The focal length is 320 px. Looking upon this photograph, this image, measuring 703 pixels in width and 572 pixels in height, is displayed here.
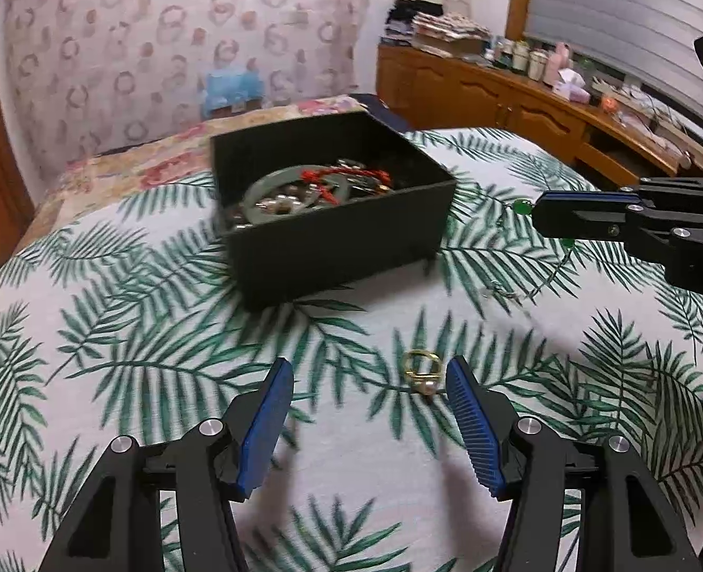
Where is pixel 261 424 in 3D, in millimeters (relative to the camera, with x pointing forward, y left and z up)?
(85, 26, -40)

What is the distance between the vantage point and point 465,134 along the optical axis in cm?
36.4

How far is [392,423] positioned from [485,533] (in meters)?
0.068

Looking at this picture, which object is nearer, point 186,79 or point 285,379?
point 285,379

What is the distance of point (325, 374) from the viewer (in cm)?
15.2

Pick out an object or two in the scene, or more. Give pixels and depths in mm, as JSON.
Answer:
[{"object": "black open box", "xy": [340, 240], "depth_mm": 161}, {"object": "pearl", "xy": [426, 386], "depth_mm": 141}, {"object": "wooden dresser", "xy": [530, 103], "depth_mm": 1029}, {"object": "leaf-print cloth", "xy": [161, 345], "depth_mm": 157}]

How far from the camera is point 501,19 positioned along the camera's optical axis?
1248mm

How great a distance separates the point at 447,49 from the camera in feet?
4.271

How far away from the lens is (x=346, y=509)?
109mm

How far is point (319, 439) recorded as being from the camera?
13.0cm

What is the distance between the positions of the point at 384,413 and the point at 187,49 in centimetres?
205.5

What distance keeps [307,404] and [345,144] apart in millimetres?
206

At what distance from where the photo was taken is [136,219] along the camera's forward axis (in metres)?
0.232

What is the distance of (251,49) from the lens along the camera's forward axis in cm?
148.0

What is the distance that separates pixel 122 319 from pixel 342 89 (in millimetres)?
2142

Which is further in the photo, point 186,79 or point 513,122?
point 186,79

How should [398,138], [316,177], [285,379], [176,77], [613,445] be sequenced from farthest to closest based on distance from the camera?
1. [176,77]
2. [398,138]
3. [316,177]
4. [285,379]
5. [613,445]

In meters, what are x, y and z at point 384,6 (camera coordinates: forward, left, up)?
(1.540, -0.181, 1.841)
